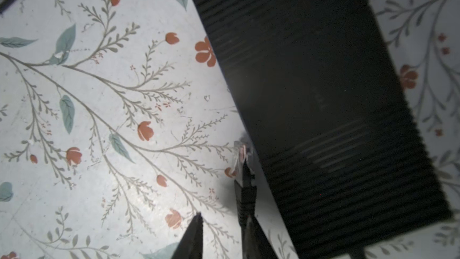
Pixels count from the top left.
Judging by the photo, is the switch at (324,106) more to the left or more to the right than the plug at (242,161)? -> right
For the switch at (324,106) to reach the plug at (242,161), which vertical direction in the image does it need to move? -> down
